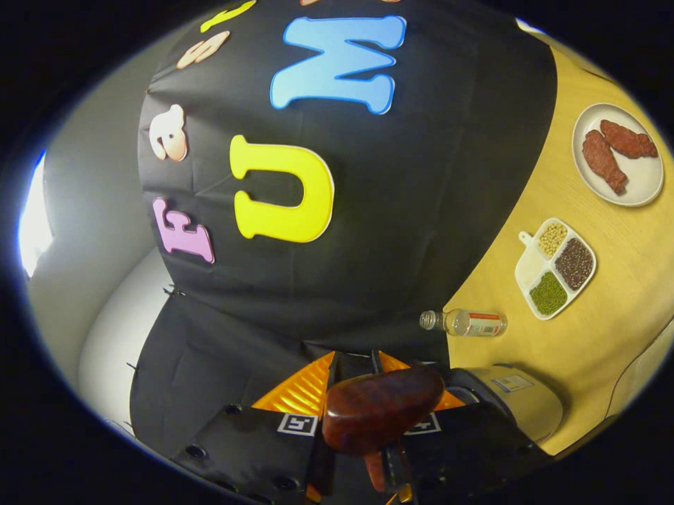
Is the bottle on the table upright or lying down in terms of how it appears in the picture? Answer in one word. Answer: Lying
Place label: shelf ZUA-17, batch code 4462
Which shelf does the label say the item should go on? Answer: Shelf ZUA-17
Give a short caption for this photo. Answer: Gripper near colourful letters and a table of food
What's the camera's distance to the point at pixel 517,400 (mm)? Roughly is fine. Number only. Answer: 134
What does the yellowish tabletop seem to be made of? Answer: Wood, or a wood-look surface
